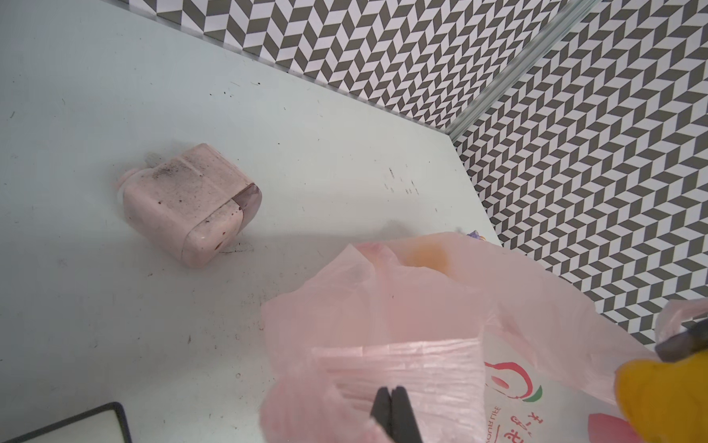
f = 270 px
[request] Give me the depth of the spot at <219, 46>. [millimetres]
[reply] Around 404 millimetres.
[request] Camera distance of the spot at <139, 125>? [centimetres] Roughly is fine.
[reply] Maybe 30 centimetres.
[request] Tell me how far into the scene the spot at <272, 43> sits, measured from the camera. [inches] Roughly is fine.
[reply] The depth is 18 inches.
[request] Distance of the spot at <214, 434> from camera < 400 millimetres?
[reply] Yep
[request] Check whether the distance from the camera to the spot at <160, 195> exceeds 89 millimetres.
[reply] Yep
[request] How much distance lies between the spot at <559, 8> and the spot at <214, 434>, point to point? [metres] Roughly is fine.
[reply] It comes to 0.86 metres.
